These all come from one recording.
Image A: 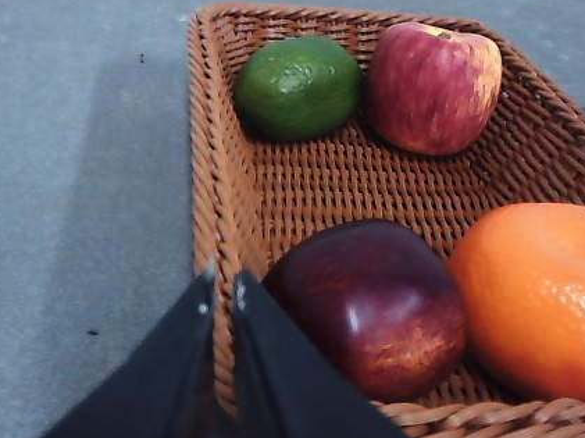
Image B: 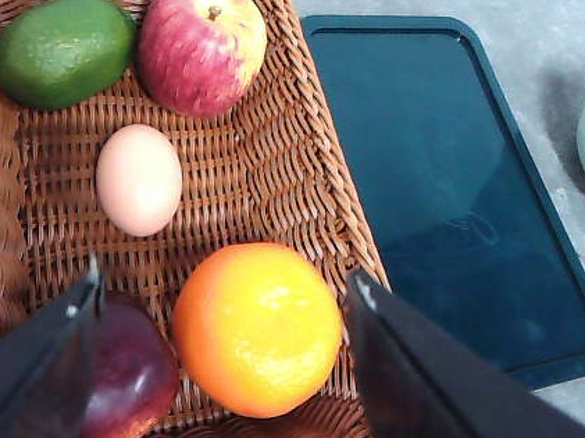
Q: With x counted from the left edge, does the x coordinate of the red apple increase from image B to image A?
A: yes
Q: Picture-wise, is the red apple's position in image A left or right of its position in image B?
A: right
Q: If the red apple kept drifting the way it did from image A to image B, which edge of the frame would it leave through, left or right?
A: left
